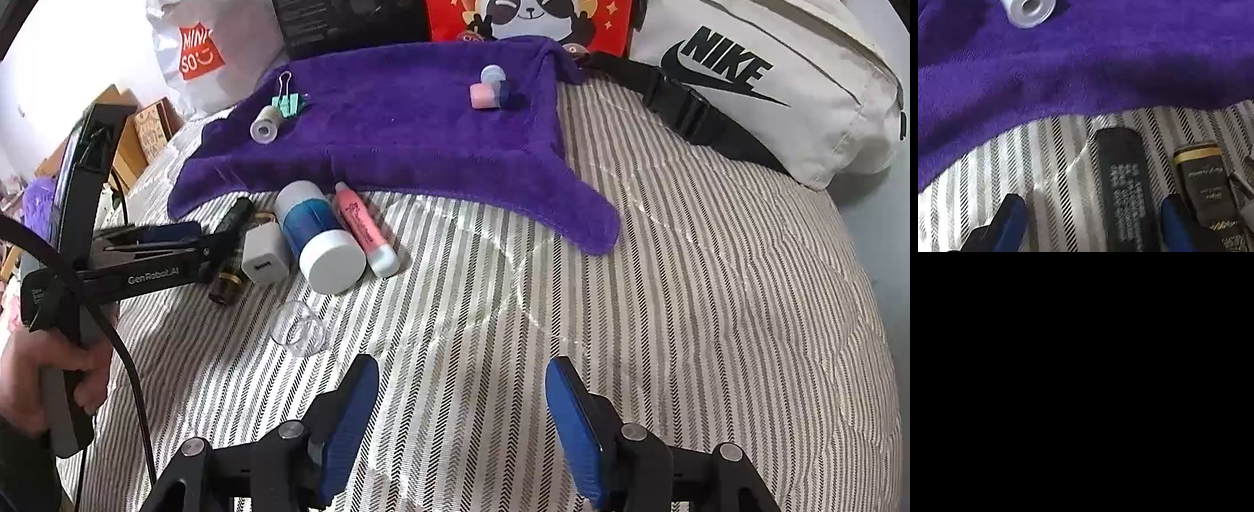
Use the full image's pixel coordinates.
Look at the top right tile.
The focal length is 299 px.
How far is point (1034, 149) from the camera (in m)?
0.140
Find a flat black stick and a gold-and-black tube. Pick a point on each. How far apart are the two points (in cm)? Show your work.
Flat black stick: at (1129, 225), depth ≈ 11.1 cm
Gold-and-black tube: at (1205, 185), depth ≈ 11.9 cm
Difference across the image ≈ 3.6 cm
Depth difference = 11.9 - 11.1 = 0.8 cm
Total distance = √(difference across the image² + depth difference²) = √(3.6² + 0.8²) = 3.7 cm
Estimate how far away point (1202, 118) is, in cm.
14.7
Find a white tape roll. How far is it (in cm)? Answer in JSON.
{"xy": [1027, 3], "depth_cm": 16.7}
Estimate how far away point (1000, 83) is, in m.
0.119
